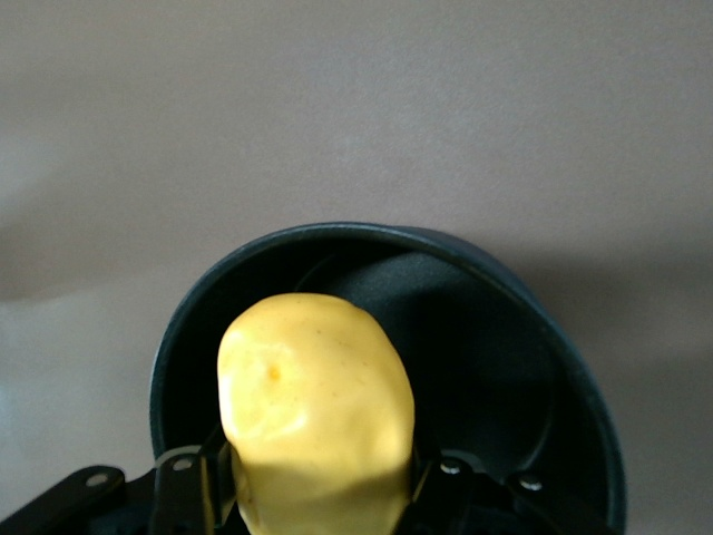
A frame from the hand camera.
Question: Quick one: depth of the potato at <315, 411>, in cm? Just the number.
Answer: 11.5

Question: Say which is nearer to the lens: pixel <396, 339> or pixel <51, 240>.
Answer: pixel <396, 339>

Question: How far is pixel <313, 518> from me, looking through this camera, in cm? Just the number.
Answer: 11.7

